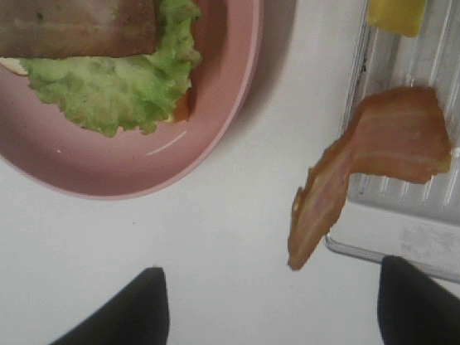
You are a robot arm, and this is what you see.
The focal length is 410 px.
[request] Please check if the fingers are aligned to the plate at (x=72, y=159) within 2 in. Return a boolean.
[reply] False
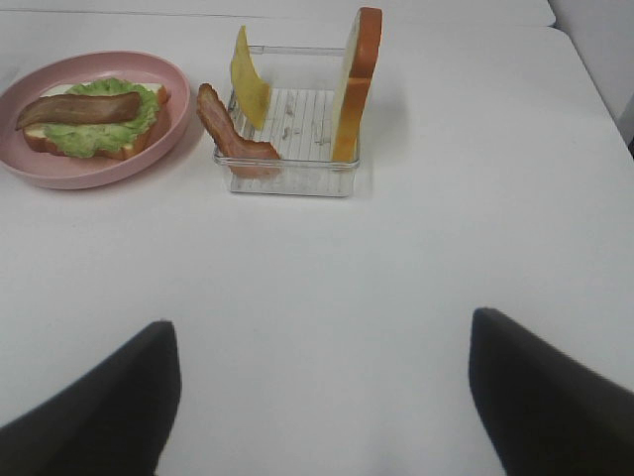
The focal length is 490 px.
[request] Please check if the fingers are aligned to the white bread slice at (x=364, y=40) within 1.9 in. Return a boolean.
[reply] False
